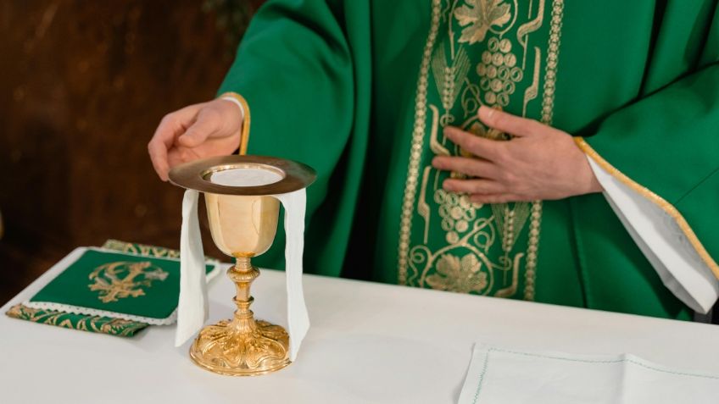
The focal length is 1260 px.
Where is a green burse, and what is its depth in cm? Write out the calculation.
Position in the image: (110, 290)
Endpoints: (7, 313), (215, 269)
Size in pixels = sqrt((215 - 7)^2 + (313 - 269)^2) = 213 px
True size: about 24.1 cm
Depth = focal length * true size / size in pixels = 1260 * 24.1 / 213 = 142.6 cm
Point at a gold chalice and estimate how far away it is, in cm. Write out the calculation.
Position in the image: (242, 243)
Endpoints: (241, 375), (242, 157)
Size in pixels = sqrt((242 - 241)^2 + (375 - 157)^2) = 218 px
True size: about 21.9 cm
Depth = focal length * true size / size in pixels = 1260 * 21.9 / 218 = 126.6 cm
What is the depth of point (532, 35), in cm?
161.9
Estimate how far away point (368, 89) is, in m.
1.73
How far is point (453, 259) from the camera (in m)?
1.70
